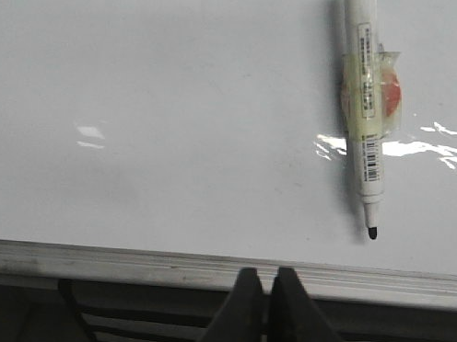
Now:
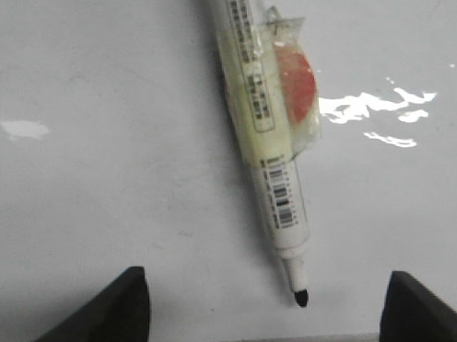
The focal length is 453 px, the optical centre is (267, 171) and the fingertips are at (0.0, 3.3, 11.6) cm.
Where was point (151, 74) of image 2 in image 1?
[294, 79]
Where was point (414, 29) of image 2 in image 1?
out of view
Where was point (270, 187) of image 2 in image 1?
[365, 153]
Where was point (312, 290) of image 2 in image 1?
[379, 231]
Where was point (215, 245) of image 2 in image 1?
[316, 195]
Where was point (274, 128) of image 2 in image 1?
[374, 116]
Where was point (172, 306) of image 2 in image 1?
[281, 232]
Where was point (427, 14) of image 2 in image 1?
out of view
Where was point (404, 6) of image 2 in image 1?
out of view
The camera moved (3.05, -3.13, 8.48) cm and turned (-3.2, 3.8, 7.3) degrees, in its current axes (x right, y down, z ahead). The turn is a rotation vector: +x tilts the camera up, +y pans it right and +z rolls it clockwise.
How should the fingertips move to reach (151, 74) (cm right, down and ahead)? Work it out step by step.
In image 1: (294, 79)
Lens distortion: small
With the camera's turn undone = (294, 79) rotated by (3.2, -3.8, -7.3) degrees = (250, 52)
Disparity in x = 250 - 151 = 99 px
Pixels from centre = 250 - 267 = -17 px
Depth = (focal length * move right - pixels from centre * move ahead) / disparity = (453 * 3.05 - (-17) * 8.48) / 99 = (1381.65 - (-144.16)) / 99 = 1525.81 / 99 = 15.4 cm
Right of the camera = (x - centre x) * depth / focal length = (151 - 267) * 15.4 / 453 = -3.9 cm
Down from the camera = (y - centre y) * depth / focal length = (74 - 171) * 15.4 / 453 = -3.3 cm
Offset = (right, down, depth) - fingertips = (-3.9, -3.3, 15.4) - (0.0, 3.3, 11.6) = (-3.9, -6.6, 3.8) cm
If I closed now, would that point be between the fingertips? no
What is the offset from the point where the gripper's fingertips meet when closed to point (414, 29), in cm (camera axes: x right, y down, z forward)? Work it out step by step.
In image 1: out of view, so can't triangulate
Estimated depth ≈ 15.4 cm
Right of the camera = (x - centre x) * depth / focal length = (414 - 267) * 15.4 / 453 = 5.0 cm
Down from the camera = (y - centre y) * depth / focal length = (29 - 171) * 15.4 / 453 = -4.8 cm
Offset = (right, down, depth) - fingertips = (5.0, -4.8, 15.4) - (0.0, 3.3, 11.6) = (5.0, -8.1, 3.8) cm
If I closed now, would that point be between the fingertips? no
